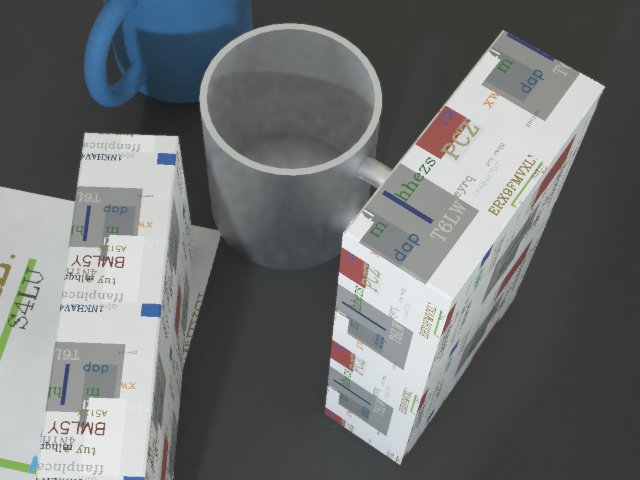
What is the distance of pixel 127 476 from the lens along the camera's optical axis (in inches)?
15.83

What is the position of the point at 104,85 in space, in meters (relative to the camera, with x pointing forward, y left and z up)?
(0.527, 0.098, 0.070)

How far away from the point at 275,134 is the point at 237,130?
0.028 meters

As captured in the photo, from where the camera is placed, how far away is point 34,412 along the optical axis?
1.670 ft

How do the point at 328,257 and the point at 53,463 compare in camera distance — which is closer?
the point at 53,463

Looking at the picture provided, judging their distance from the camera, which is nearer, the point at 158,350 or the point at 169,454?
the point at 158,350

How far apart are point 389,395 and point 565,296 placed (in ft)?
0.446

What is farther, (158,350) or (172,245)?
(172,245)

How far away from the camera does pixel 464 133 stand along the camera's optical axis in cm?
37.7

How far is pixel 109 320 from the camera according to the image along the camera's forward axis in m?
0.429

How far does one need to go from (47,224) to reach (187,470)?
0.139 m

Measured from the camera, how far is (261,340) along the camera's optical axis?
0.528 m

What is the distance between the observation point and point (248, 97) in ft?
1.761

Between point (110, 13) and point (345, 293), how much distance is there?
19.1 cm

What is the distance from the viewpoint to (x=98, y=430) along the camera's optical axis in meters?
0.409

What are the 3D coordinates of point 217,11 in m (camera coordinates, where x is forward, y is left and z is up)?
(0.533, 0.047, 0.105)

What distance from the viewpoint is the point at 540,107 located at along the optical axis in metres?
0.382
